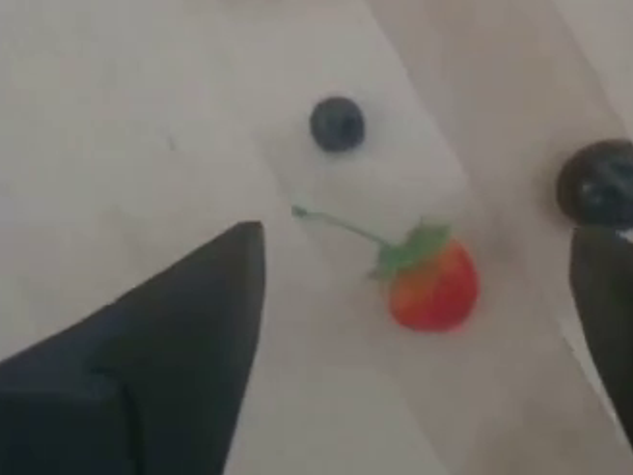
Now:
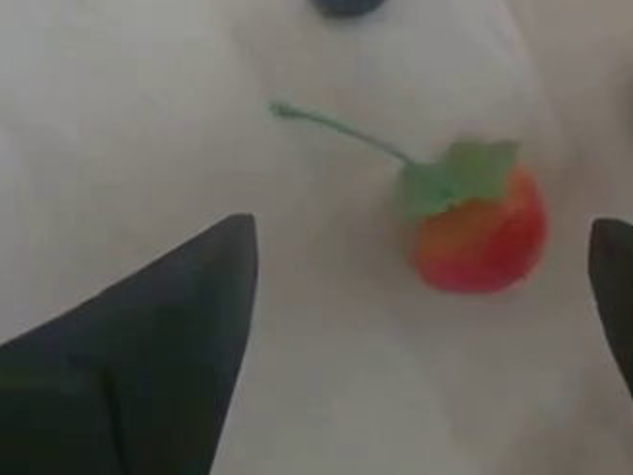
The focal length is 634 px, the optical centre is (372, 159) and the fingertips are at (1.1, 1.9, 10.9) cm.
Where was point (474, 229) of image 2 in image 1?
[425, 283]
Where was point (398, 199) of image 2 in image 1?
[377, 270]
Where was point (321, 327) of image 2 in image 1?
[324, 361]
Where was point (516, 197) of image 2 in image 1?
[450, 261]
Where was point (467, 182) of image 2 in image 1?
[420, 253]
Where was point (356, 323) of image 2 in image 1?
[350, 358]
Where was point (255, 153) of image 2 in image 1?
[279, 239]
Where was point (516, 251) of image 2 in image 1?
[460, 300]
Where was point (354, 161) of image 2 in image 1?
[347, 244]
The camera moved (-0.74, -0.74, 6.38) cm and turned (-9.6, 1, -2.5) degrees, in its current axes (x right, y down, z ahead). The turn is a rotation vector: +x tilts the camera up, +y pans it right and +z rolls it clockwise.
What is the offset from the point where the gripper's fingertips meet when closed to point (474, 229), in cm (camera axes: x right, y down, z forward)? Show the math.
Same point in image 1: (425, 283)
Lens distortion: small
Without the rotation = (425, 283) rotated by (9.6, -1, 2.5) degrees = (410, 177)
Disparity in x = 410 - 474 = -64 px
Pixels from centre = 410 - 372 = 38 px
Depth = (focal length × move right - pixels from centre × move ahead) / disparity = (634 × (-0.74) - 38 × 6.38) / (-64) = (-469.16 - 242.44) / (-64) = -711.6 / (-64) = 11.1 cm
Right of the camera = (x - centre x) × depth / focal length = (474 - 372) × 11.1 / 634 = 1.8 cm
Down from the camera = (y - centre y) × depth / focal length = (229 - 159) × 11.1 / 634 = 1.2 cm
Offset = (right, down, depth) - fingertips = (1.8, 1.2, 11.1) - (1.1, 1.9, 10.9) = (0.7, -0.7, 0.2) cm
Between the fingers? yes
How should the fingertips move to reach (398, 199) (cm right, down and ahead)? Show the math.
Same point in image 1: (377, 270)
Lens distortion: small
Without the rotation = (377, 270) rotated by (9.6, -1, 2.5) degrees = (363, 163)
Disparity in y = 163 - 199 = -36 px
Pixels from centre = 163 - 159 = 4 px
Depth = (focal length × move down - pixels from centre × move ahead) / disparity = (634 × (-0.74) - 4 × 6.38) / (-36) = (-469.16 - 25.52) / (-36) = -494.68 / (-36) = 13.7 cm
Right of the camera = (x - centre x) × depth / focal length = (398 - 372) × 13.7 / 634 = 0.6 cm
Down from the camera = (y - centre y) × depth / focal length = (199 - 159) × 13.7 / 634 = 0.9 cm
Offset = (right, down, depth) - fingertips = (0.6, 0.9, 13.7) - (1.1, 1.9, 10.9) = (-0.5, -1.0, 2.8) cm
Between the fingers? no
